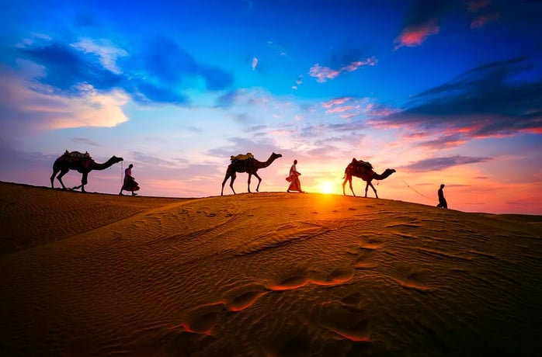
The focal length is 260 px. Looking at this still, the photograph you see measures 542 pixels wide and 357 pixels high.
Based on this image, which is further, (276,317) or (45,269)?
(45,269)

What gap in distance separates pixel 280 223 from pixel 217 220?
7.86ft

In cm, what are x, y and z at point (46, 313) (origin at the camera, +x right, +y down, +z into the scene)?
(-358, 216, 411)

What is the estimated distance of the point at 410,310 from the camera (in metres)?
3.21

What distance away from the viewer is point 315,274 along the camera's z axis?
4.23 meters

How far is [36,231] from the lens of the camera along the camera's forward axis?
31.6 ft

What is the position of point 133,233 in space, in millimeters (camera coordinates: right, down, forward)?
(-4177, 1704, 7847)

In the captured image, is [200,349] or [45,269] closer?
[200,349]

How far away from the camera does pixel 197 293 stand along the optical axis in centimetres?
432

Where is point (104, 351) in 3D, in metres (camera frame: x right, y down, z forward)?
(-2.07, 2.16, 3.20)

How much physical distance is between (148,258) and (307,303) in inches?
166

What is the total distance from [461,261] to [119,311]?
5674mm

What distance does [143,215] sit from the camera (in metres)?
9.95

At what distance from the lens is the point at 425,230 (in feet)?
19.1

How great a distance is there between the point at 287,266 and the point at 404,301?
191cm

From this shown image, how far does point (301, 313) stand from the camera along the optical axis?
11.0 feet

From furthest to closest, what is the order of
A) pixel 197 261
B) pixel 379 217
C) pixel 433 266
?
1. pixel 379 217
2. pixel 197 261
3. pixel 433 266

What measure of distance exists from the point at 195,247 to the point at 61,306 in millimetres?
2645

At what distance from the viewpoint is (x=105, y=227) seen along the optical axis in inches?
363

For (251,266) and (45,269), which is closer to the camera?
(251,266)

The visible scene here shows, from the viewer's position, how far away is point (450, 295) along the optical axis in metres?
3.49

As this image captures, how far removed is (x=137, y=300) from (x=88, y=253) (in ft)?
11.4

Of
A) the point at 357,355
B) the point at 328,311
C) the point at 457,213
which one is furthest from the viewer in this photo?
the point at 457,213
